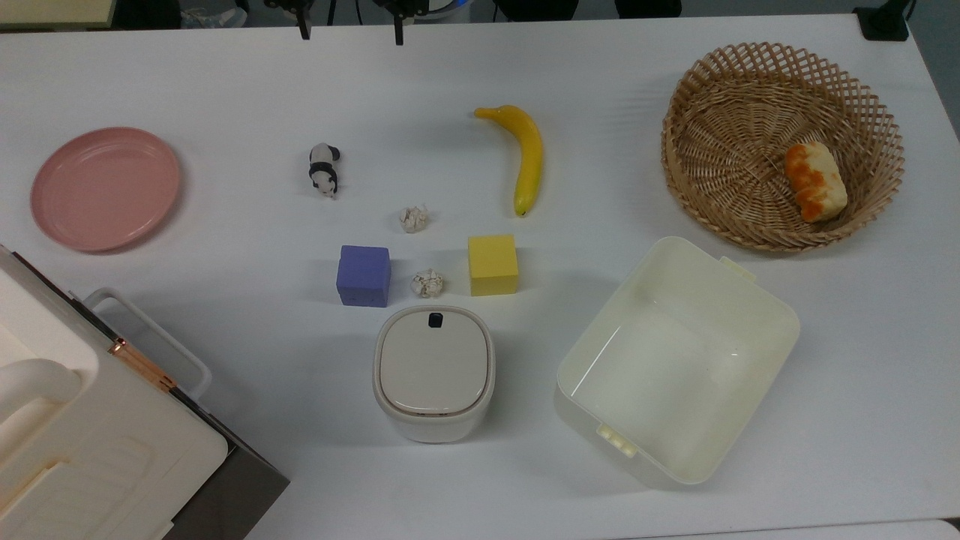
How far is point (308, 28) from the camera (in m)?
0.666
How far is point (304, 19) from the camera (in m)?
0.649
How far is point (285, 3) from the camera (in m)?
0.630
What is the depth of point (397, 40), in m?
0.666
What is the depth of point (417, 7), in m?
0.625
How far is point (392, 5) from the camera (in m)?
0.623
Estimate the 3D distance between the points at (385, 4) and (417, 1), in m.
0.030
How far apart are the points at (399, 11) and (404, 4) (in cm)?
0.8
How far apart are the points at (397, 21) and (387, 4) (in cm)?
3.0
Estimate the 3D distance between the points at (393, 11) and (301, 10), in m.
0.089
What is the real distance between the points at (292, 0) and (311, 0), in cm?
2.1
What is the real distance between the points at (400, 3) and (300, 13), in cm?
9.7
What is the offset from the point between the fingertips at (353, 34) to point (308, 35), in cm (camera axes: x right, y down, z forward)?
-4.3, 0.5, -0.9
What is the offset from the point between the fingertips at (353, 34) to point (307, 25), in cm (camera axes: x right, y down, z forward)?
-4.4, -0.5, -1.0
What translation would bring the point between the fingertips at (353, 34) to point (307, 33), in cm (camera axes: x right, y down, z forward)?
-4.3, 0.4, -1.4
